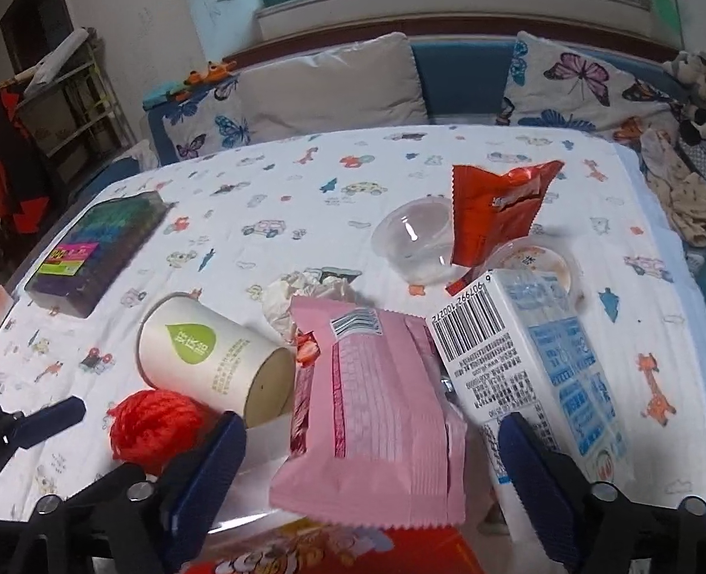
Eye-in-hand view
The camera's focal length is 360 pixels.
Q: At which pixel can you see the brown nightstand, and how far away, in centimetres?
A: No brown nightstand in view, so I can't say.
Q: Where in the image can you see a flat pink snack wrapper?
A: 375,410
